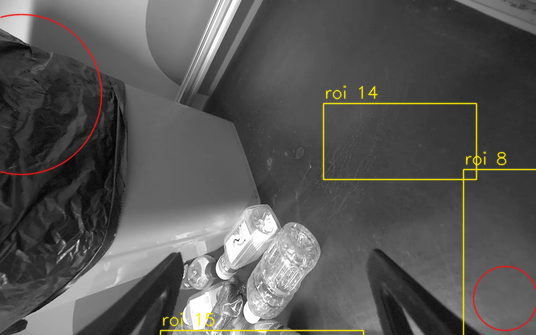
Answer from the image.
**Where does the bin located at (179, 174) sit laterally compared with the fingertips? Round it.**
12 centimetres left.

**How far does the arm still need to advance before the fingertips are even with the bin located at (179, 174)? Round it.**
17 centimetres.

